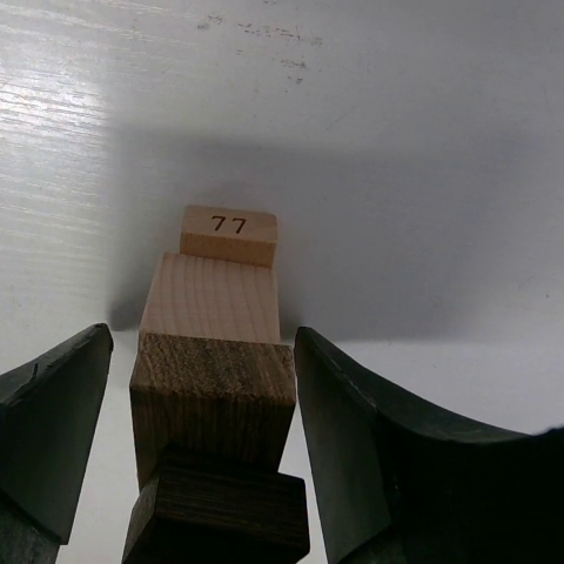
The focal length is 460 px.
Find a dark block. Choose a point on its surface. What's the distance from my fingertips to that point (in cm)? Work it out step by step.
Where the fingertips would meet: at (201, 337), depth ≈ 14.9 cm
Dark block: at (220, 517), depth ≈ 8.3 cm
Ahead = object depth − fingertip depth = 8.3 − 14.9 = -6.6 cm
Right of the fingertips ≈ 0.6 cm
Down from the fingertips ≈ 2.4 cm
Distance = √(ahead² + right² + down²) = √((-6.6)² + 0.6² + 2.4²) = 7.0 cm
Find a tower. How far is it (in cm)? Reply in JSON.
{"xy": [214, 394], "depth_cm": 8.1}
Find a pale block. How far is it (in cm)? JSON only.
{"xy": [210, 300], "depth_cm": 10.2}
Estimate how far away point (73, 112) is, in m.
0.110
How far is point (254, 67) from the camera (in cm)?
10.2
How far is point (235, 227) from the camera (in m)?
0.118
